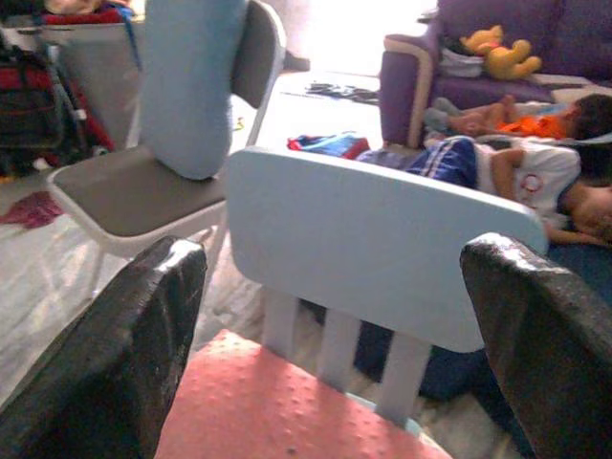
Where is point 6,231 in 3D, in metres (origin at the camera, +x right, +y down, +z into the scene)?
(-0.986, 0.014, 1.269)

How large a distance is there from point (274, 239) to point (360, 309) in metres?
0.132

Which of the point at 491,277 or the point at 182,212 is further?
the point at 182,212

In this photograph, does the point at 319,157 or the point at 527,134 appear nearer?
the point at 319,157

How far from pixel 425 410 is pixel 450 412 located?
0.056 m

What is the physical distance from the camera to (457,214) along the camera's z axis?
1.188 ft

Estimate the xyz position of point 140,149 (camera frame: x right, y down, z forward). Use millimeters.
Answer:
(-404, -188, 937)

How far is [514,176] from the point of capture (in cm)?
96.3

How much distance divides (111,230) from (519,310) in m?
0.724

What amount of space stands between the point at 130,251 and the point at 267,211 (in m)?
0.343

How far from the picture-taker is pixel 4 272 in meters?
1.116

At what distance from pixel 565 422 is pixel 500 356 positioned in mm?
19

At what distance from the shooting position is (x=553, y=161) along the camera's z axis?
0.942 m

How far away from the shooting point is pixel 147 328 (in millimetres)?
67

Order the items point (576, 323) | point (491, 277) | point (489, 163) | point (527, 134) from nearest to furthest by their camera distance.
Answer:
point (576, 323), point (491, 277), point (489, 163), point (527, 134)

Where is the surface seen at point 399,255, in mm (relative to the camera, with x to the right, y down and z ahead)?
(97, 30, 407)

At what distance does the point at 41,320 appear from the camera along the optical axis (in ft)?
3.205

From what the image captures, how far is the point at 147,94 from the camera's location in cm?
84.7

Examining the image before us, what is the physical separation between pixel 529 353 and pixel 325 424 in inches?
17.35

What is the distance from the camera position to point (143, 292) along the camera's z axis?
69 mm

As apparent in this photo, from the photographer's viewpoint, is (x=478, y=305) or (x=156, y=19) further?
(x=156, y=19)

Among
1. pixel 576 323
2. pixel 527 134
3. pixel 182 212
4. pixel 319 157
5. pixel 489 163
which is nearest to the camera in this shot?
pixel 576 323

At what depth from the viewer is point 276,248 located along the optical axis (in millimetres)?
475
